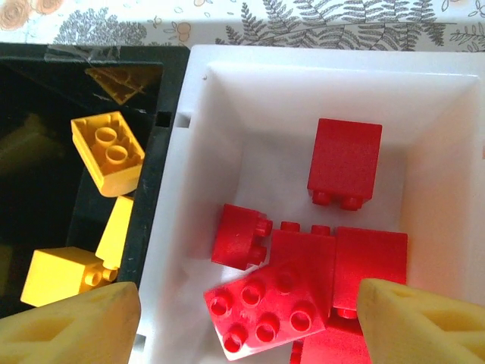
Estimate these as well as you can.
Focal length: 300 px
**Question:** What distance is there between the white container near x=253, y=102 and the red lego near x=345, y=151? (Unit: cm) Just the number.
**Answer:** 5.3

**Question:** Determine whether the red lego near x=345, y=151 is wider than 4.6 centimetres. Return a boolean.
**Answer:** false

